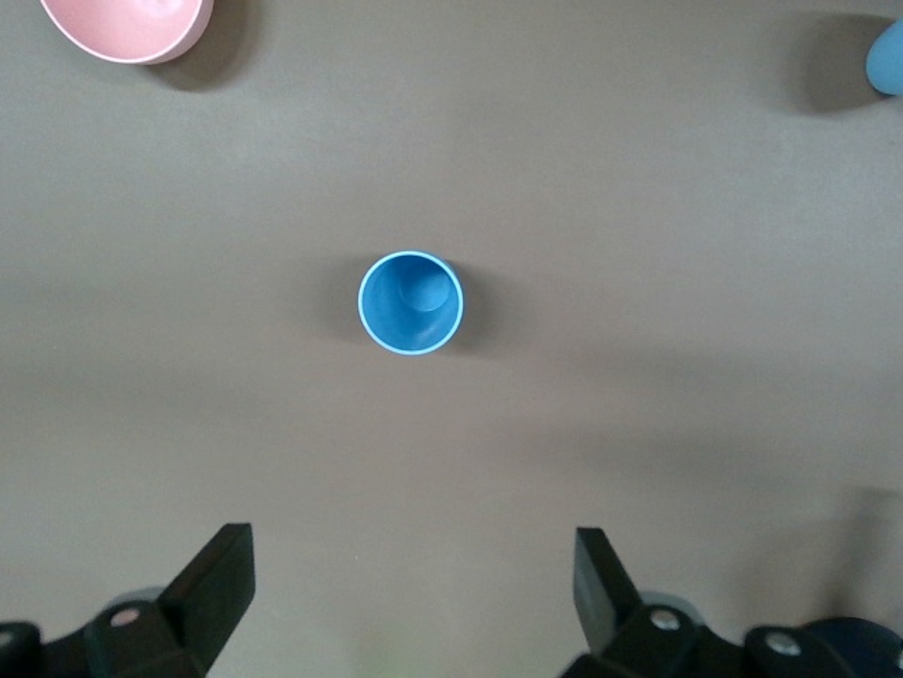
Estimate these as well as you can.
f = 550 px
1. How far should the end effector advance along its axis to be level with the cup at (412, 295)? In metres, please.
0.355 m
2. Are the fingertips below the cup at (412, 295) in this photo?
Yes
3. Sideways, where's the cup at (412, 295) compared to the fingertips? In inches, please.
Left 1.0 in
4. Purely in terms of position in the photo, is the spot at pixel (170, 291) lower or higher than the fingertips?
Higher
